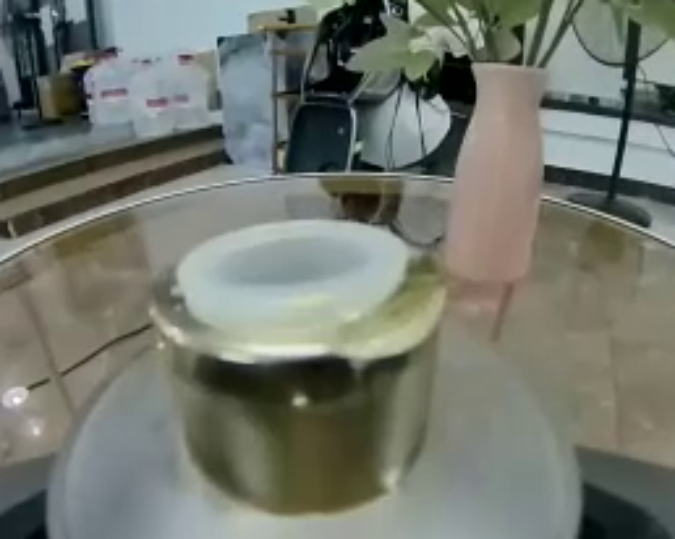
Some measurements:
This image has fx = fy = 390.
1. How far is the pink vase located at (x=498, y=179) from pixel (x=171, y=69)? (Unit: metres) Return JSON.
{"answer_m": 2.78}
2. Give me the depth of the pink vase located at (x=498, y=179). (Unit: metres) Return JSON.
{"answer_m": 0.22}
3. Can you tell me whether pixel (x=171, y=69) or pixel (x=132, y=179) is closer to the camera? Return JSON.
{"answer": "pixel (x=132, y=179)"}
